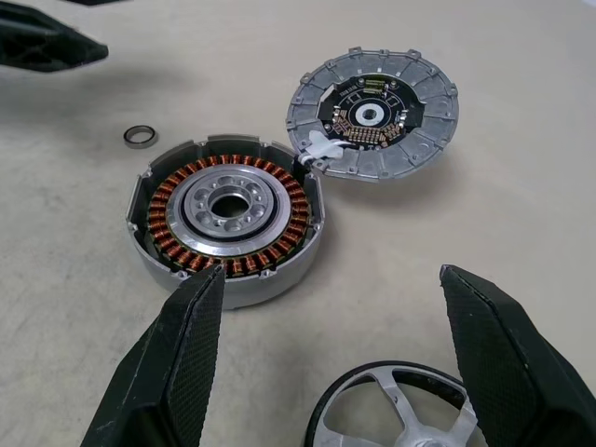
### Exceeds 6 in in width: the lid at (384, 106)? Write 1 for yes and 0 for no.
0

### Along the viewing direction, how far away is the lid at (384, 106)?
7.9 in.

